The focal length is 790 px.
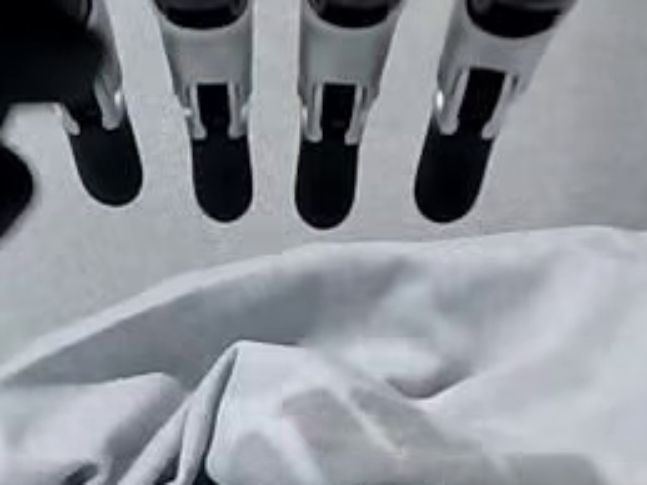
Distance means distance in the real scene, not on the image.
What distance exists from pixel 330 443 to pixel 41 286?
0.238 m

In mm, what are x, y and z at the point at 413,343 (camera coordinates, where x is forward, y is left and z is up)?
(233, -26, -30)

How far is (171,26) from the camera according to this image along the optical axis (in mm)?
140

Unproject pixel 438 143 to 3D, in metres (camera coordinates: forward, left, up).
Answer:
(0.165, -0.023, 0.019)

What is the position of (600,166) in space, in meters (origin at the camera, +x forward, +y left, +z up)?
(0.435, -0.142, 0.038)

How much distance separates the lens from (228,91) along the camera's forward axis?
0.158 m

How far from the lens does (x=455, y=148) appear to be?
0.163 meters

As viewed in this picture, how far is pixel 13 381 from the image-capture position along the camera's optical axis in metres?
0.229

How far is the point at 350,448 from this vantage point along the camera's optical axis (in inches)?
6.97

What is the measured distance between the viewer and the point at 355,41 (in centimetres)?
14.7

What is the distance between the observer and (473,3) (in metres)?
0.129

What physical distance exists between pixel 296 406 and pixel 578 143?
29.3cm

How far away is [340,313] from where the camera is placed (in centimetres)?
23.6

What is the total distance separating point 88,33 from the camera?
61mm
